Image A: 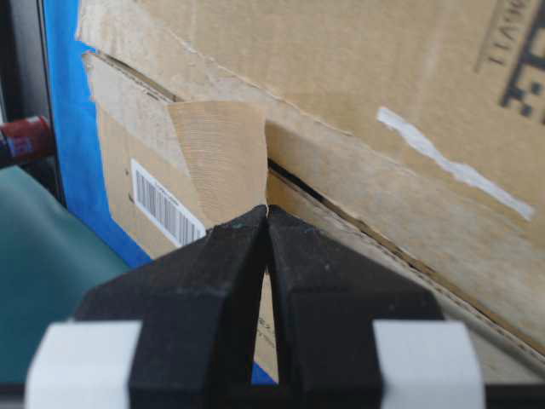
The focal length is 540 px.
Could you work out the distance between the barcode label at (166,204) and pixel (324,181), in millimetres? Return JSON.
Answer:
{"answer_mm": 99}
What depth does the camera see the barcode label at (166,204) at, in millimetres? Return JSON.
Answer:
{"answer_mm": 230}
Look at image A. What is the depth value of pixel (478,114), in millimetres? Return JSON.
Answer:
{"answer_mm": 109}
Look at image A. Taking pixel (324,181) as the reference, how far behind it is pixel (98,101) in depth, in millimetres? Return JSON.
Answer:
{"answer_mm": 100}
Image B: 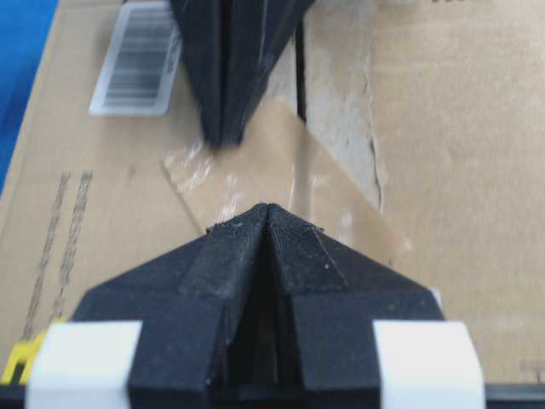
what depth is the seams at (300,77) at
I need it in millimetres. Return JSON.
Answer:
{"answer_mm": 173}
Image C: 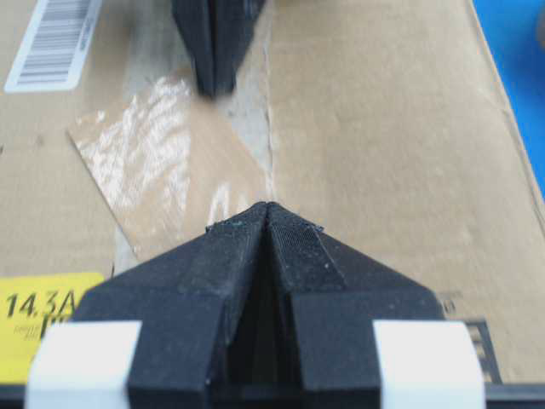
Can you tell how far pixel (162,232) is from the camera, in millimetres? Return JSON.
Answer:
{"answer_mm": 154}
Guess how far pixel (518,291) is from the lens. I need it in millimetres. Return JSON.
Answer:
{"answer_mm": 139}
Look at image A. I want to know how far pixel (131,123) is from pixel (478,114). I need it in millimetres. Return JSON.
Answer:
{"answer_mm": 158}
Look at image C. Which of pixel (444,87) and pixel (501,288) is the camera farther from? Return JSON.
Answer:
{"answer": "pixel (444,87)"}
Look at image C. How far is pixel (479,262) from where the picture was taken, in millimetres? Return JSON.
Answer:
{"answer_mm": 144}
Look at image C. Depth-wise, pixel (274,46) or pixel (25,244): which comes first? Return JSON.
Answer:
{"answer": "pixel (25,244)"}
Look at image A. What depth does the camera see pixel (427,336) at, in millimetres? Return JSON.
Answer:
{"answer_mm": 66}
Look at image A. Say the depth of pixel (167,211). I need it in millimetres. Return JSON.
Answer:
{"answer_mm": 231}
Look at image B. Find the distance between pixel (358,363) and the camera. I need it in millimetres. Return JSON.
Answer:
{"answer_mm": 60}
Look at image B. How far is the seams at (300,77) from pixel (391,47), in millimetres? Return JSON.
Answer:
{"answer_mm": 31}
